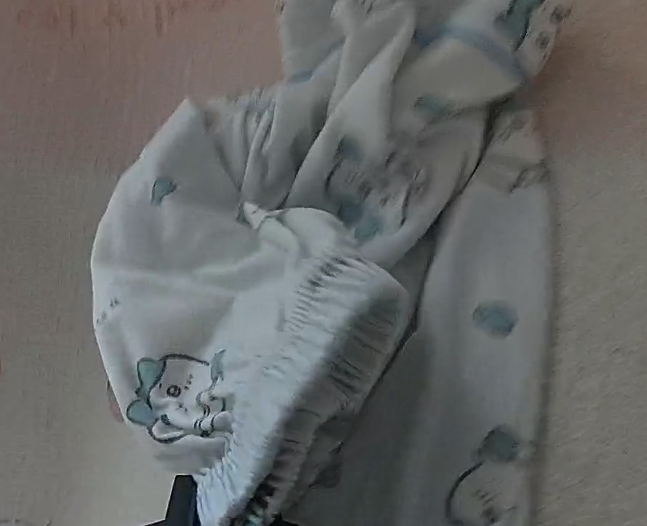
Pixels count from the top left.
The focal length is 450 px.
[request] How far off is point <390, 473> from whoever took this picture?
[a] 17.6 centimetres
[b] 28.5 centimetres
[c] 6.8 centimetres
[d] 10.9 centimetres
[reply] d
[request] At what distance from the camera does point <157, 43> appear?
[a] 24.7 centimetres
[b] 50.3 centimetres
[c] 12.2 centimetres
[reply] a
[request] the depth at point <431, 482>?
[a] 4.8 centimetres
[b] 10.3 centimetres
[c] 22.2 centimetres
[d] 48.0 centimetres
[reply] b
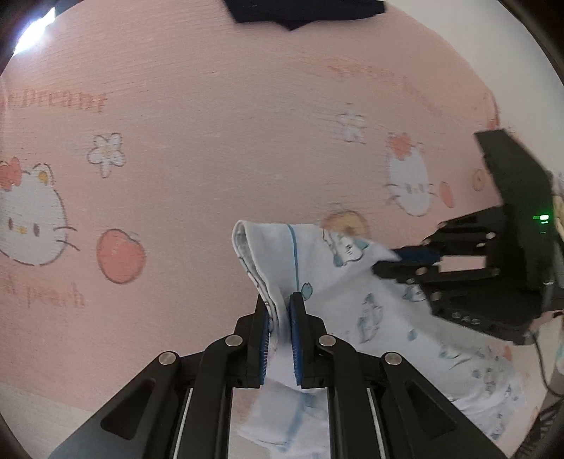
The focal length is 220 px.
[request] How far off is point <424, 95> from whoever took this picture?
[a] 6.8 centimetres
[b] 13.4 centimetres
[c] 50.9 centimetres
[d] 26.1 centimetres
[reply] d
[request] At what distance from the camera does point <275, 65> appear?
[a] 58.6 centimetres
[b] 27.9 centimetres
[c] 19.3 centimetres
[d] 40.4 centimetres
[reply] c
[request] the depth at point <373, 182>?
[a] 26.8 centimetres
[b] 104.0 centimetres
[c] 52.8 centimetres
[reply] a
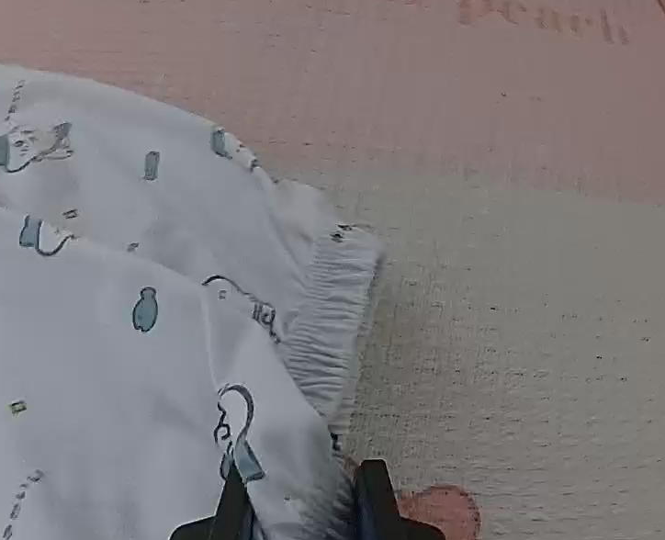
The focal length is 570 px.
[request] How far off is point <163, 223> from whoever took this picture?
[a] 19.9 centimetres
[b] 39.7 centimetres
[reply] a
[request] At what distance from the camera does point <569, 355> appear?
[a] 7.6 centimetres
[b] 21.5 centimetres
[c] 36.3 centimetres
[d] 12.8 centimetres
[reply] b
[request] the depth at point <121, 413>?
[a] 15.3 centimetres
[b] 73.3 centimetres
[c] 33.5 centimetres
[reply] a
